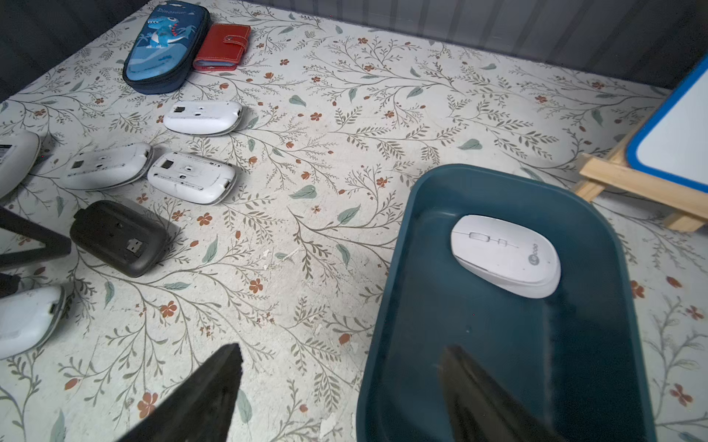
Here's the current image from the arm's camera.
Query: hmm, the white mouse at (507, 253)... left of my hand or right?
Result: Easy: right.
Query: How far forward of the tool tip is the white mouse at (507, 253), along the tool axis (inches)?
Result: About 4.9 in.
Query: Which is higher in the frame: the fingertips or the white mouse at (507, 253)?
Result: In the frame, the white mouse at (507, 253) appears higher than the fingertips.
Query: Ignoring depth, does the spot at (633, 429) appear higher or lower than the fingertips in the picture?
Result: The spot at (633, 429) is lower in the picture.
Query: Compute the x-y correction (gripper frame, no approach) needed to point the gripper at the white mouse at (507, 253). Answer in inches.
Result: Move 5.8 in to the right and 1.6 in down.
